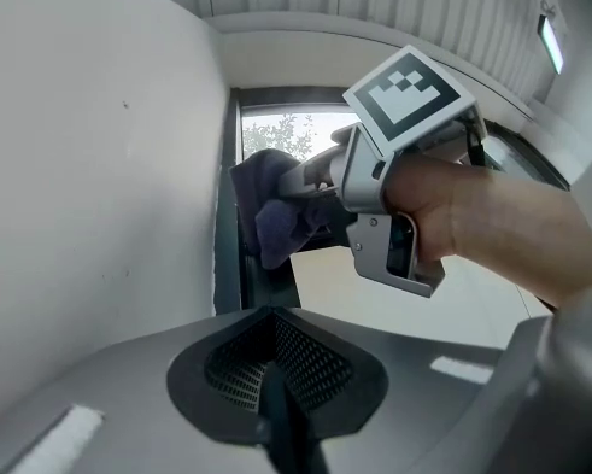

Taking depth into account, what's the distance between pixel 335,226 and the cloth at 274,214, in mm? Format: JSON {"value_mm": 64}
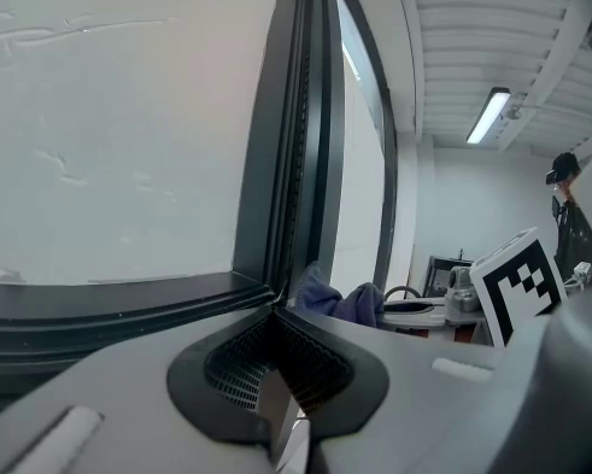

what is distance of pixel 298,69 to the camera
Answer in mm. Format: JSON {"value_mm": 185}
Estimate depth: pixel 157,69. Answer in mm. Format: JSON {"value_mm": 101}
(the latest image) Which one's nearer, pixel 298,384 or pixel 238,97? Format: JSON {"value": "pixel 298,384"}
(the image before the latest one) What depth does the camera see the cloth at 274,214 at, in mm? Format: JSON {"value_mm": 180}
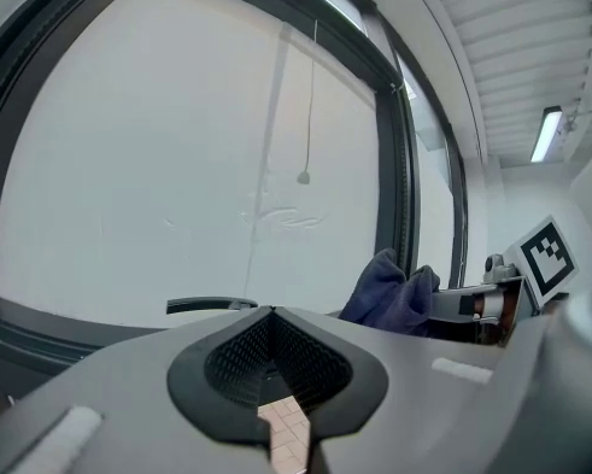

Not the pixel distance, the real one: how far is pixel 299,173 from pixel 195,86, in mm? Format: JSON {"value_mm": 244}
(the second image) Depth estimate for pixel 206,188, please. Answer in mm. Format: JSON {"value_mm": 183}
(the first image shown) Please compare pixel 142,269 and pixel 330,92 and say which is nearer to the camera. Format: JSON {"value": "pixel 142,269"}
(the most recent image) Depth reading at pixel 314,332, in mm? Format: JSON {"value_mm": 84}
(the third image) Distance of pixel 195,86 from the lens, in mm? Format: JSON {"value_mm": 208}
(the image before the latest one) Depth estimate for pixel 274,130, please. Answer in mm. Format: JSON {"value_mm": 200}
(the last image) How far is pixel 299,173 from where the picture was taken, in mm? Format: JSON {"value_mm": 345}
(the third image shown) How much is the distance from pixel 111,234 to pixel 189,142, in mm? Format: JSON {"value_mm": 170}
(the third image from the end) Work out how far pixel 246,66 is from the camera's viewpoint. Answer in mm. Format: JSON {"value_mm": 645}
